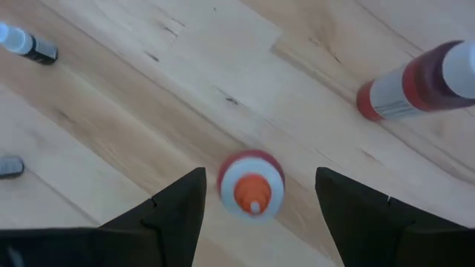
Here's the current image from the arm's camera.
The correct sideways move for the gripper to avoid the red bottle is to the left.
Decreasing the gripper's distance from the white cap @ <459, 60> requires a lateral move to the right.
